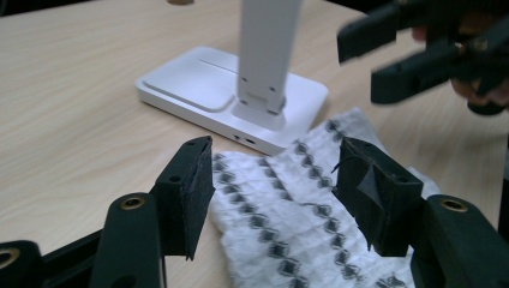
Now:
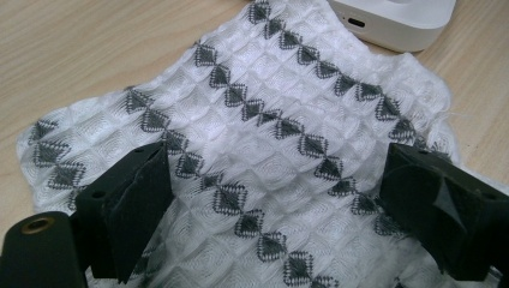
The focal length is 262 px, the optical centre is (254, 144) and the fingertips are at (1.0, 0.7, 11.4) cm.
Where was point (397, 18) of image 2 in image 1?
[270, 141]
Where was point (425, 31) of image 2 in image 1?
[283, 148]
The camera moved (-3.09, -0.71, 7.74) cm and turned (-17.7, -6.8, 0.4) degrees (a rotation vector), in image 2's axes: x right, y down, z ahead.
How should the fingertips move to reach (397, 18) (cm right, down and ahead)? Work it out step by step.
Match in image 1: (270, 141)
Lens distortion: small
Corrected for the turn = (270, 141) rotated by (17.7, 6.8, -0.4) degrees = (303, 56)
Parallax in x = 303 - 397 = -94 px
Pixels from centre = 303 - 254 = 49 px
Depth = (focal length · move right - pixels from centre · move ahead) / parallax = (262 · (-3.09) - 49 · 7.74) / (-94) = (-809.58 - 379.26) / (-94) = -1188.84 / (-94) = 12.6 cm
Right of the camera ≈ 7.0 cm
Down from the camera ≈ -6.2 cm
From the fingertips = (right, down, depth) - fingertips = (7.0, -6.2, 12.6) - (1.0, 0.7, 11.4) = (6.0, -6.9, 1.2) cm
Would the fingertips close on that exact spot? no
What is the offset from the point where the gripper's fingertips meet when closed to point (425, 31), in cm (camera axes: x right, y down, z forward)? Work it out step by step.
Match in image 1: (283, 148)
Lens distortion: small
Corrected for the turn = (283, 148) rotated by (17.7, 6.8, -0.4) degrees = (317, 64)
Parallax in x = 317 - 425 = -108 px
Pixels from centre = 317 - 254 = 63 px
Depth = (focal length · move right - pixels from centre · move ahead) / parallax = (262 · (-3.09) - 63 · 7.74) / (-108) = (-809.58 - 487.62) / (-108) = -1297.2 / (-108) = 12.0 cm
Right of the camera ≈ 8.0 cm
Down from the camera ≈ -5.2 cm
From the fingertips = (right, down, depth) - fingertips = (8.0, -5.2, 12.0) - (1.0, 0.7, 11.4) = (7.0, -5.9, 0.6) cm
Would the fingertips close on that exact spot? no
